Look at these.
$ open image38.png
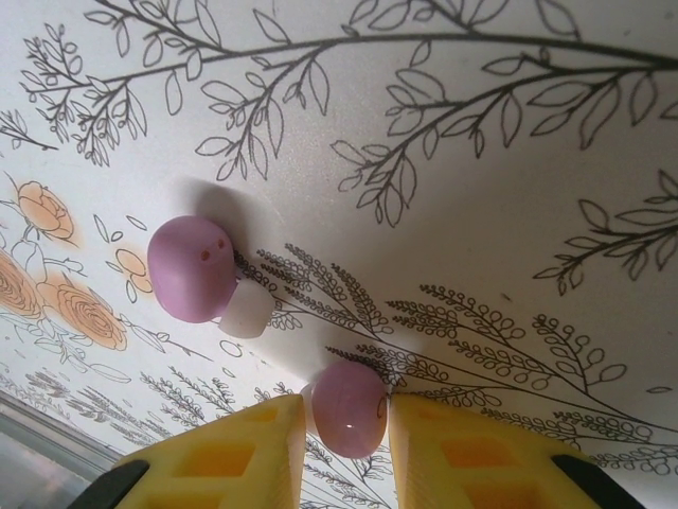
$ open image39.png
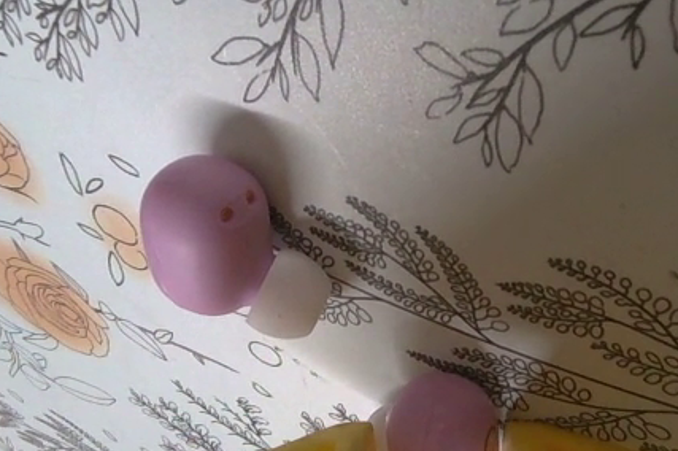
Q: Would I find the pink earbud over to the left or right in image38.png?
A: Left
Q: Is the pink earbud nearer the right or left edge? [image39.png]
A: Left
